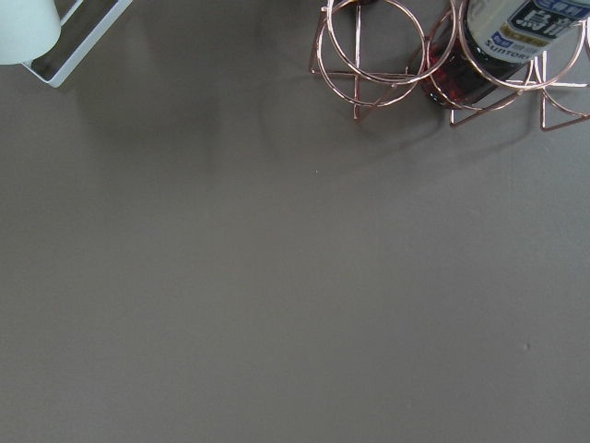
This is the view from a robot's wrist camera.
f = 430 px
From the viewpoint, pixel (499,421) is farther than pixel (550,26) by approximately 16.7 centimetres.
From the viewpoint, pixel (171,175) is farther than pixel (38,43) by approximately 9.2 centimetres.
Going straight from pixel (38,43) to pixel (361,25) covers 26.4 centimetres.
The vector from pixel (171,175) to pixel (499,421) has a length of 38.3 centimetres.
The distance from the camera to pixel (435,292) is 40.1 centimetres.
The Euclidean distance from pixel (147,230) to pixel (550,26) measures 33.1 centimetres.
